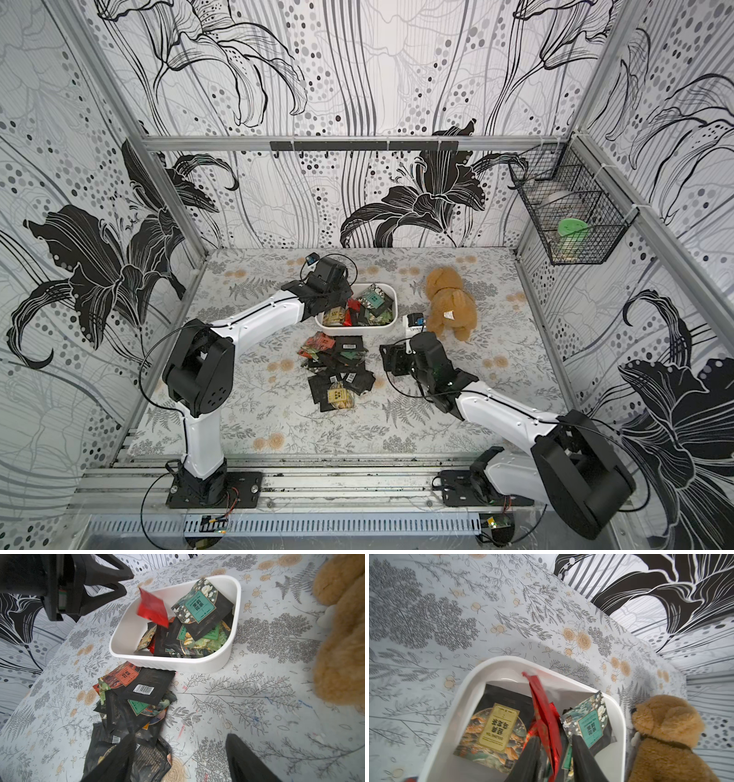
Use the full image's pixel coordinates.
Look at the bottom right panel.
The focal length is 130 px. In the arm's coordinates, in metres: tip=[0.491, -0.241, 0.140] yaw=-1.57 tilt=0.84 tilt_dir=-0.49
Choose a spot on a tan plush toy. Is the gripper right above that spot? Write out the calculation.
Tan plush toy: pixel (665, 731)
Where the gripper would land: (554, 741)
Gap right in the picture ≈ 0.286 m
Gap up in the picture ≈ -0.026 m (measured in the arm's xy plane; from this camera angle, the point appears above the landing spot)
Picture right, in the arm's axes = (cos(yaw), sin(yaw)) = (cos(-1.57), sin(-1.57)) = (0.001, -1.000)
Picture up, in the arm's axes = (-sin(yaw), cos(yaw)) = (1.000, 0.001)
Move = gap right · picture right + gap up · picture up = 0.286 · (0.001, -1.000) + (-0.026) · (1.000, 0.001) = (-0.026, -0.286) m
New position = tip + move = (0.491, -0.241) + (-0.026, -0.286) = (0.465, -0.527) m
Distance to move = √((-0.026)² + (-0.286)²) = 0.287 m
Lined up (within 0.02 m)? 0.287 ≥ 0.02, so no
